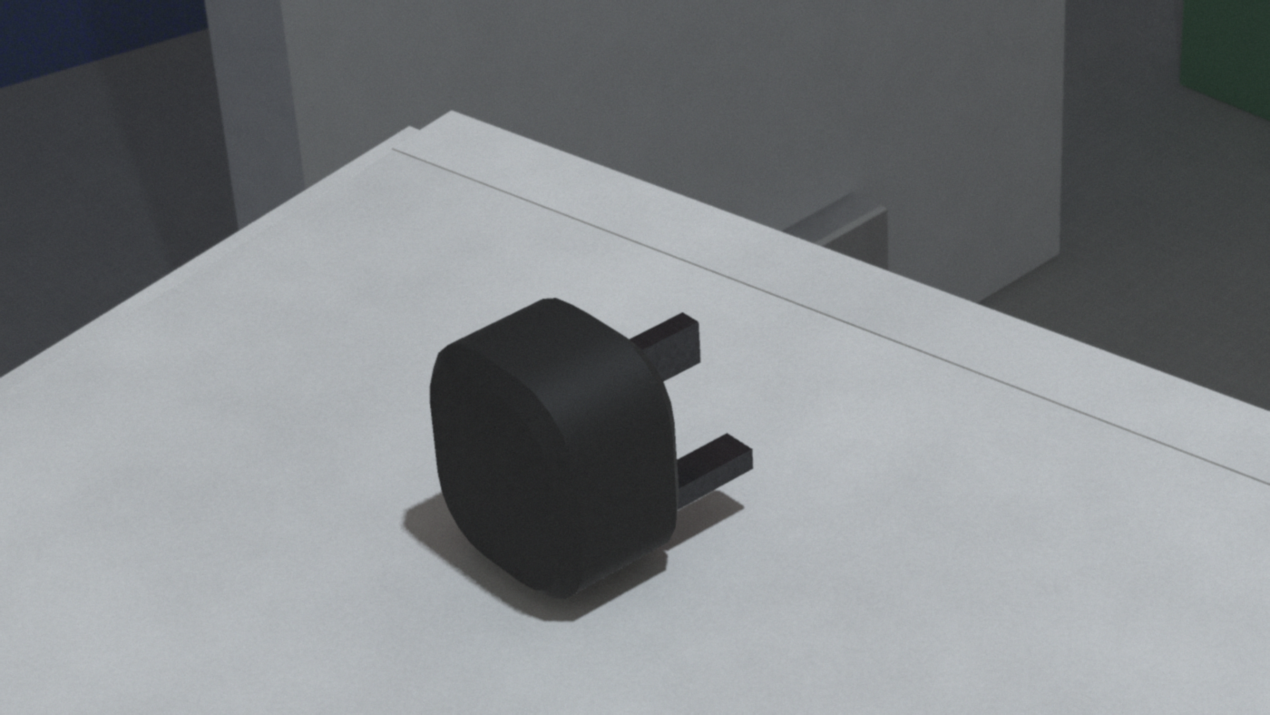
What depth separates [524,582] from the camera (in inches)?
19.60

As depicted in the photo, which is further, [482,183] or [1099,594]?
[482,183]

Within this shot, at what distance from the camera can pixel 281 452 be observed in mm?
537

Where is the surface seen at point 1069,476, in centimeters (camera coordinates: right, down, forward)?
(7.2, 2.0, 51.9)

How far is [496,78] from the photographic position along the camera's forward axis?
2422 millimetres

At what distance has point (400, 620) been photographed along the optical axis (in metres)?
0.497

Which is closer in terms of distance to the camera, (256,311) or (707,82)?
(256,311)

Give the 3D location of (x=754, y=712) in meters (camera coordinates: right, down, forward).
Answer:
(0.018, 0.054, 0.474)

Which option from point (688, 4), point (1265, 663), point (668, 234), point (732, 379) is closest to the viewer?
point (1265, 663)

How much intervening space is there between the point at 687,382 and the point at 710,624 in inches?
2.66

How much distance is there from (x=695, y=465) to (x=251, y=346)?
10.1 centimetres

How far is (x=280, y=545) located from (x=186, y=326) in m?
0.072

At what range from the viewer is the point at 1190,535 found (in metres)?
0.504

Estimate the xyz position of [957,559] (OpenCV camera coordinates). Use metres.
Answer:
(0.052, 0.032, 0.502)

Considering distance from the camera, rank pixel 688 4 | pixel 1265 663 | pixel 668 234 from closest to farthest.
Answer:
pixel 1265 663
pixel 668 234
pixel 688 4

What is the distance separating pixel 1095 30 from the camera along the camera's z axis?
11.267 ft

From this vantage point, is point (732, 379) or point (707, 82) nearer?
point (732, 379)

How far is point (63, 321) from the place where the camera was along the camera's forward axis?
3.058 meters

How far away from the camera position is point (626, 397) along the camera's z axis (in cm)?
48.1

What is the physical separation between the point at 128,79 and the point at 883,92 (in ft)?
3.447

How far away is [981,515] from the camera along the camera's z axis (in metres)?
0.511

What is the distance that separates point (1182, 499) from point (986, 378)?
0.154 feet
